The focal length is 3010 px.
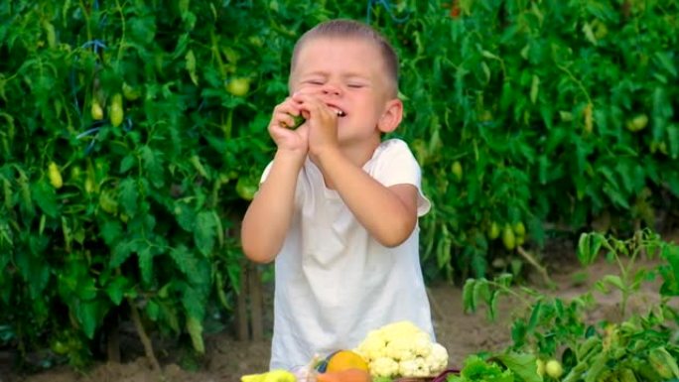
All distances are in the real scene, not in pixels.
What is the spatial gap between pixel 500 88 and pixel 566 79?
38 centimetres

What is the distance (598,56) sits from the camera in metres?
11.8

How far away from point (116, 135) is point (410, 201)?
259cm

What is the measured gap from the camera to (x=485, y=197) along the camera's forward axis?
1162cm

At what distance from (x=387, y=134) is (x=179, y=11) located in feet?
3.78

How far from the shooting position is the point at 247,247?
6695 millimetres

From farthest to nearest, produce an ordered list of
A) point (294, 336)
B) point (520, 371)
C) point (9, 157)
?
point (9, 157) → point (294, 336) → point (520, 371)

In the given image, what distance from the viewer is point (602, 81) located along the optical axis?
468 inches

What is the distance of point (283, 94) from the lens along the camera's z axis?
31.6ft

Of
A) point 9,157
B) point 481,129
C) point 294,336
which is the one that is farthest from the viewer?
point 481,129

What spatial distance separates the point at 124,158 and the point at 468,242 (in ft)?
9.74

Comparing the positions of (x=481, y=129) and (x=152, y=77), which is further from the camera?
(x=481, y=129)

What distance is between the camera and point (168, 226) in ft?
31.0

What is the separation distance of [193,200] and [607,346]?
1949 mm

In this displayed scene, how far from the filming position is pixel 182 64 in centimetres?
944

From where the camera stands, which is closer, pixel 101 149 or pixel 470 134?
pixel 101 149

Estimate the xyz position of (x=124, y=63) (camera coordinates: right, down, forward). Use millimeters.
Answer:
(-656, -391, 9180)

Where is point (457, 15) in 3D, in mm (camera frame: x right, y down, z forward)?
(458, -685, 11719)

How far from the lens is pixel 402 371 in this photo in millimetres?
5691

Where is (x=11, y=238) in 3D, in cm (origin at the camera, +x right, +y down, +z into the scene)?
(-98, 14, 897)

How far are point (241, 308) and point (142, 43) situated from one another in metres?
1.73

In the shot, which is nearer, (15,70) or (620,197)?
(15,70)

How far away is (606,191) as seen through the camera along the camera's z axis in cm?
1206
